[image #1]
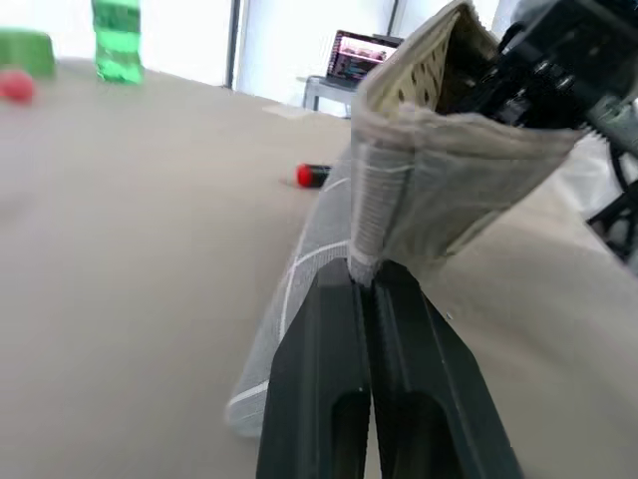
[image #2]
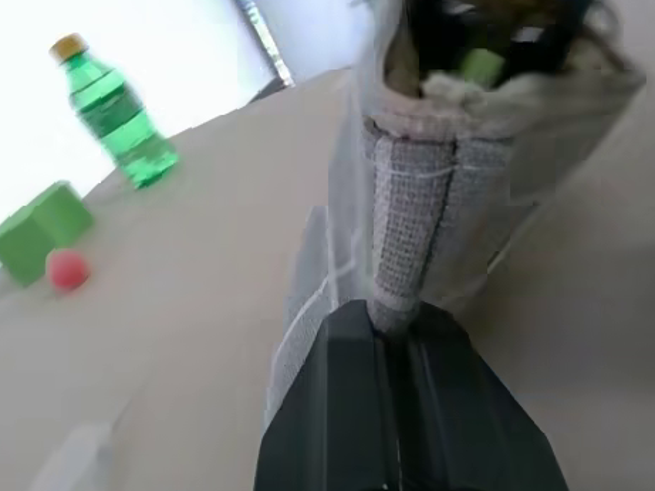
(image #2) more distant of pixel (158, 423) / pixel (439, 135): Pixel (158, 423)
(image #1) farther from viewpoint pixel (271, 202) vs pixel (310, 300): Pixel (271, 202)
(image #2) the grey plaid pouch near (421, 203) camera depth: 2.6 inches
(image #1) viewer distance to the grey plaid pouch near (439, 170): 2.5 inches
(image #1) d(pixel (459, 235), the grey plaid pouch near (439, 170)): 1.6 inches
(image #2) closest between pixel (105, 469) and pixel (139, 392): Pixel (105, 469)
